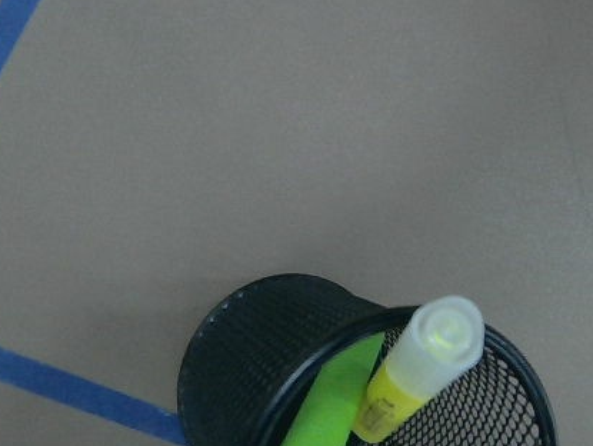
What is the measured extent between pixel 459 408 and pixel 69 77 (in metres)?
0.167

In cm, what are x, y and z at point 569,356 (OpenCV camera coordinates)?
(12.2, 6.0, 29.2)

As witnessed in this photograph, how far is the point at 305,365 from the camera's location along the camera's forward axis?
0.154m

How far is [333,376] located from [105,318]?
0.298 feet

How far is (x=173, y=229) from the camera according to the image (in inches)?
9.21

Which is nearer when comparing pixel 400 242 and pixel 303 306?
pixel 303 306

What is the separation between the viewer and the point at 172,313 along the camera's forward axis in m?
0.235

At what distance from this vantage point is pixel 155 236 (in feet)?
0.761

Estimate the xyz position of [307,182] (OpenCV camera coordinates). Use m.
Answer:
(0.004, -0.015, 0.249)

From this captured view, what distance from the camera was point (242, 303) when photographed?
0.229 m

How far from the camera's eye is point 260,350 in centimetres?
18.4

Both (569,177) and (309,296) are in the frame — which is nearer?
(309,296)

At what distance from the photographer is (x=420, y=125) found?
262 mm

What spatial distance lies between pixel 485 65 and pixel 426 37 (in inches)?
1.15

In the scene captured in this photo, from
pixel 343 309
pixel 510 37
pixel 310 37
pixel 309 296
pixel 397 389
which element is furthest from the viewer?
pixel 510 37

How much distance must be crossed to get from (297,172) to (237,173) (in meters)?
0.023

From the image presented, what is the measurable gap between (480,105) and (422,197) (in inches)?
1.86

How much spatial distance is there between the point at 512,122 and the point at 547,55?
0.035m

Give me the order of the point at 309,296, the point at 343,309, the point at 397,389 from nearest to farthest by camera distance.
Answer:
the point at 397,389 → the point at 343,309 → the point at 309,296

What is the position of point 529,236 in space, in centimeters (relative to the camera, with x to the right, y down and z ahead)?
(10.1, 0.6, 28.1)

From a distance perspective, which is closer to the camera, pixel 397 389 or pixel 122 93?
pixel 397 389

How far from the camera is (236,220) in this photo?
24.1 cm

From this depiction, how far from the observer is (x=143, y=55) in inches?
8.94
